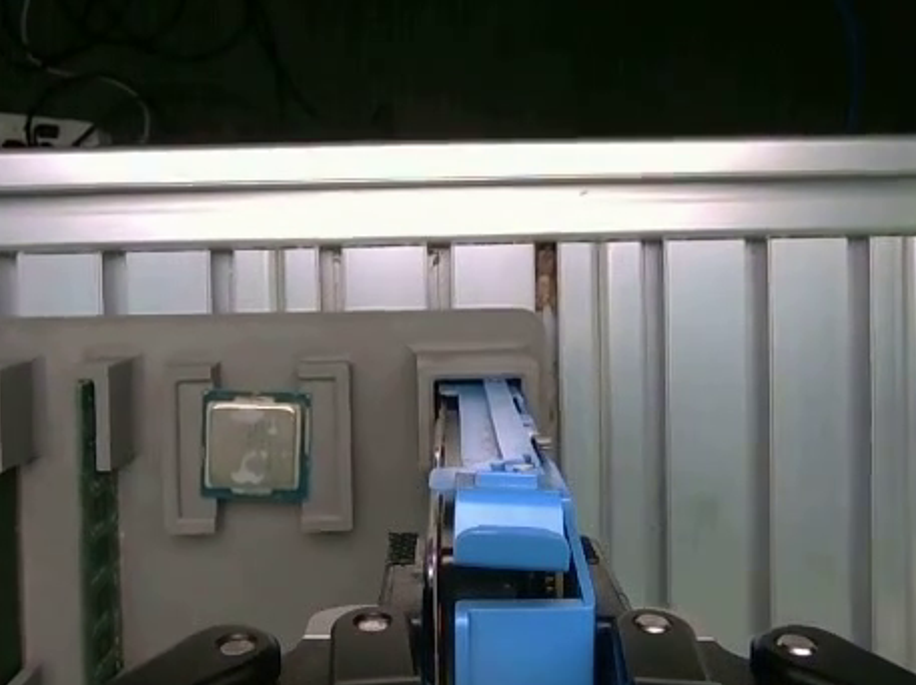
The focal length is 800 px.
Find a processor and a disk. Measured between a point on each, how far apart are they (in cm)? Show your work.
Processor: at (253, 445), depth ≈ 27.2 cm
Disk: at (510, 561), depth ≈ 12.6 cm
Gap in the image plane ≈ 7.8 cm
Depth gap = 27.2 - 12.6 = 14.6 cm
Straight-line distance = sqrt(gap in the image plane^2 + depth gap^2) = sqrt(7.8^2 + 14.6^2) = 16.6 cm
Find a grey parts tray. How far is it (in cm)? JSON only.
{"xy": [379, 351], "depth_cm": 28.6}
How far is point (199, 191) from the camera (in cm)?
29.2
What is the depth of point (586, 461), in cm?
29.7
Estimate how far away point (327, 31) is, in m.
1.118
